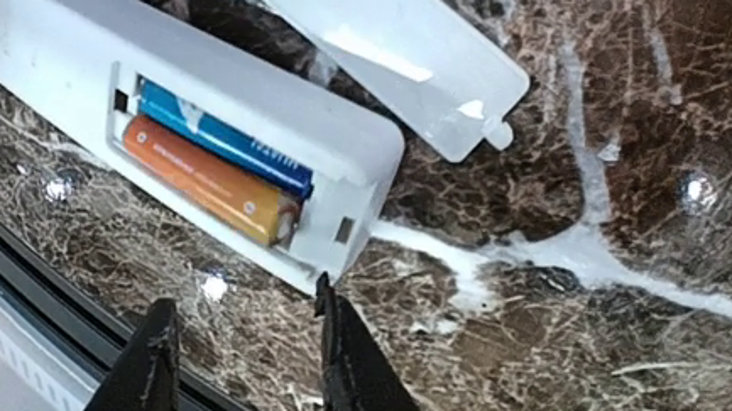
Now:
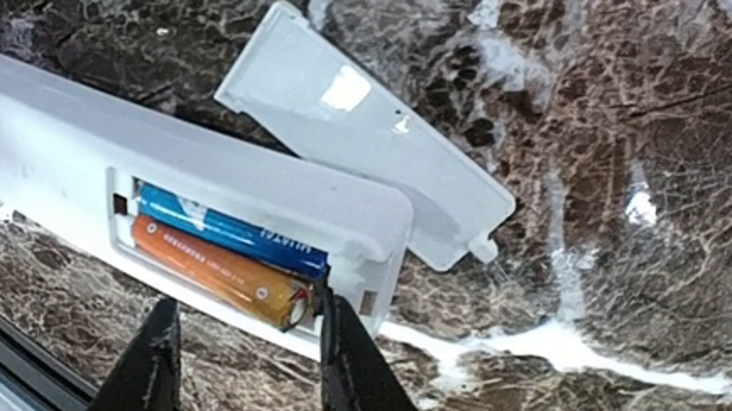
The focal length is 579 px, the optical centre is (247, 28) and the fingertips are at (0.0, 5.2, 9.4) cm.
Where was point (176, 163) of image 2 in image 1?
[177, 63]
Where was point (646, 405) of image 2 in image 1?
[682, 334]
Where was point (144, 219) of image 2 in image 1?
[140, 121]
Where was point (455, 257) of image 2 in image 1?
[469, 146]
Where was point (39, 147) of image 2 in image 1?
[49, 37]
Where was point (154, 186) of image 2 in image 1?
[155, 85]
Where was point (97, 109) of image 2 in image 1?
[106, 0]
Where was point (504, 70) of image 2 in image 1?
out of view
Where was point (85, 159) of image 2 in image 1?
[91, 51]
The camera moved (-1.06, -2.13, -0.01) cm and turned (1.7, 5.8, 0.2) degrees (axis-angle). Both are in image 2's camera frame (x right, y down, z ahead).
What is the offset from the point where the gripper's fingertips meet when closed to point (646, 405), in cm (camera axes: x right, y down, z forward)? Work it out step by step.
Same point in image 1: (682, 334)
Lens distortion: too large to triangulate
Depth ≈ 9.2 cm
Right of the camera ≈ 9.2 cm
Down from the camera ≈ 8.7 cm
From the fingertips = (right, down, depth) - fingertips = (9.2, 8.7, 9.2) - (0.0, 5.2, 9.4) = (9.2, 3.5, -0.2) cm
Would closing now pinch that exact spot? no
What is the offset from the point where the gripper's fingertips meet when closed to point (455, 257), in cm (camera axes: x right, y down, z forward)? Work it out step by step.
Same point in image 1: (469, 146)
Lens distortion: too large to triangulate
Depth ≈ 10.6 cm
Right of the camera ≈ 4.2 cm
Down from the camera ≈ 4.6 cm
From the fingertips = (right, down, depth) - fingertips = (4.2, 4.6, 10.6) - (0.0, 5.2, 9.4) = (4.2, -0.6, 1.2) cm
Would closing now pinch that exact spot? maybe
